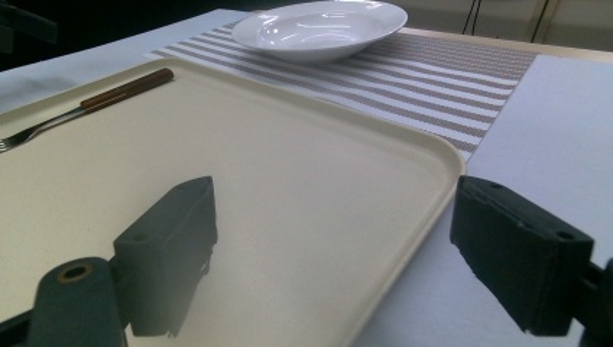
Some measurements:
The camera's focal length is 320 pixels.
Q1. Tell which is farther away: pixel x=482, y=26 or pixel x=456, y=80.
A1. pixel x=482, y=26

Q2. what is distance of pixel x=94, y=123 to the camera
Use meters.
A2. 0.293 m

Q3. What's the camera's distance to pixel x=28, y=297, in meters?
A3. 0.154 m

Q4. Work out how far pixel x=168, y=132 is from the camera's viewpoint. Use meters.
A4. 0.269 m

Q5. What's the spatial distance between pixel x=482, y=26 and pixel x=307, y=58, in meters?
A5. 1.287 m

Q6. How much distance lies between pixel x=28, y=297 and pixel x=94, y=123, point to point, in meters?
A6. 0.186 m

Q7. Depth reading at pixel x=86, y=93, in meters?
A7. 0.340 m

